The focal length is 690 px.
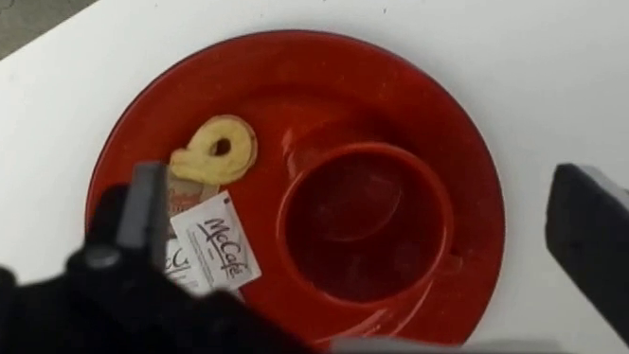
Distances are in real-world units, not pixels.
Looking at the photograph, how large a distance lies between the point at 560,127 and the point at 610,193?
0.32 metres

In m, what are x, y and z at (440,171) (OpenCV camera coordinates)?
(0.076, -0.004, 0.442)

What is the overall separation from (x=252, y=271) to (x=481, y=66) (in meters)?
0.20

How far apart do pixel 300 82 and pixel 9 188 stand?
206 mm

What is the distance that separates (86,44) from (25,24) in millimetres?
971

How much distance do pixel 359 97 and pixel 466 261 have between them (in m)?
0.12

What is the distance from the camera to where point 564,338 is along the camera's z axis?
49.4 cm

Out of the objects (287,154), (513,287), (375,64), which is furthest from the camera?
(513,287)

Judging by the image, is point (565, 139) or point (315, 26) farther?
point (565, 139)

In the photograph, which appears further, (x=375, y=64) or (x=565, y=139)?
(x=565, y=139)

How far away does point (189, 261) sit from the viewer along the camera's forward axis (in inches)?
17.77

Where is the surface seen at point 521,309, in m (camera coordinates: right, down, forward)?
(0.133, 0.085, 0.487)

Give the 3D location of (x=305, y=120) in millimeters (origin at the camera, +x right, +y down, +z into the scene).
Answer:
(-6, -36, 439)

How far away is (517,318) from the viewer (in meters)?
0.49

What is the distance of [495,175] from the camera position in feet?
1.43

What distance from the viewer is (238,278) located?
46.2 centimetres

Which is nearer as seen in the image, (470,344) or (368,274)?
(368,274)

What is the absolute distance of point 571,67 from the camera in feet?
1.46

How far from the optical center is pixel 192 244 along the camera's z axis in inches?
17.66

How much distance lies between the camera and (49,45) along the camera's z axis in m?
0.42

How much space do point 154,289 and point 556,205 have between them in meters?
0.10

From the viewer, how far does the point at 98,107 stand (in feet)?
1.42

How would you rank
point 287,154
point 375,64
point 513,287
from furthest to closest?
point 513,287 → point 287,154 → point 375,64
